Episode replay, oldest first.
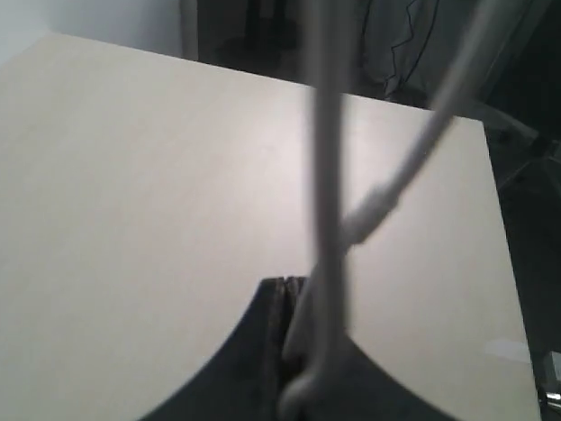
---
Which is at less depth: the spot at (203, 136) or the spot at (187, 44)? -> The spot at (203, 136)
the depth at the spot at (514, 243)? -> 1.52 meters
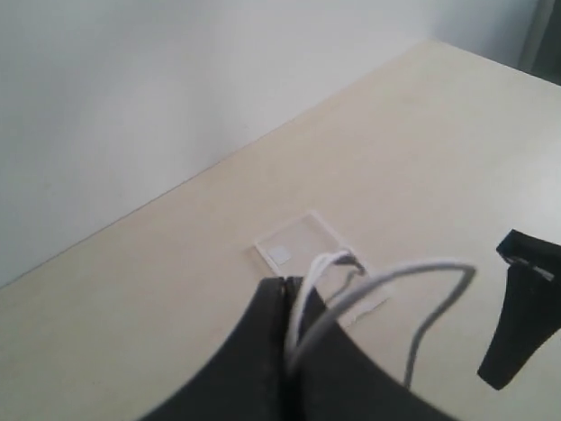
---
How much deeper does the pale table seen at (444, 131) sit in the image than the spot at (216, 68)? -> 0.12 meters
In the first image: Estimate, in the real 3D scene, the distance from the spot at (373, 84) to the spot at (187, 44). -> 0.99 meters
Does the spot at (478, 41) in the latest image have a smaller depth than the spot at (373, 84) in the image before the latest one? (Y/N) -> Y
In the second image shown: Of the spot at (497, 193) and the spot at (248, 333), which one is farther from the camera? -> The spot at (497, 193)
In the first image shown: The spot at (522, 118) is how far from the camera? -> 1.36 meters
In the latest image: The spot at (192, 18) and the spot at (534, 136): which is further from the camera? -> The spot at (534, 136)
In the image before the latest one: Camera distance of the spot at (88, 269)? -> 0.42 meters
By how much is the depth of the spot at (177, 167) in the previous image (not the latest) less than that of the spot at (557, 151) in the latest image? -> 0.22 meters
